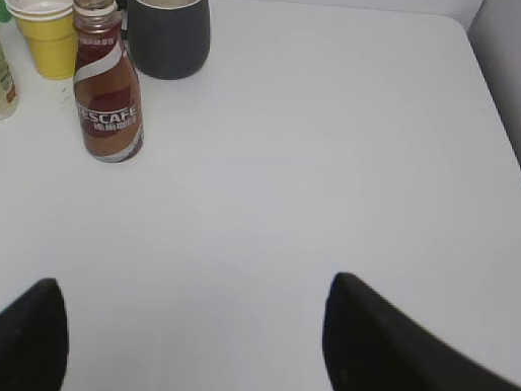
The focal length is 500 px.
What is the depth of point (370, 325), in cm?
9.5
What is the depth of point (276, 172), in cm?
45.6
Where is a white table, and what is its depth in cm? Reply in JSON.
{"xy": [302, 169], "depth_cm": 45.9}
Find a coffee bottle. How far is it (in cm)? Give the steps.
Position in the image: (106, 87)
Endpoints: (74, 77), (135, 70)
Apparent size = sqrt((135 - 74)^2 + (77 - 70)^2) = 61 px
Actual size ≈ 4.9 cm
Distance from the camera = focal length * actual size / apparent size = 500 * 4.9 / 61 = 40.2 cm
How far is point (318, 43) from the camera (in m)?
0.582
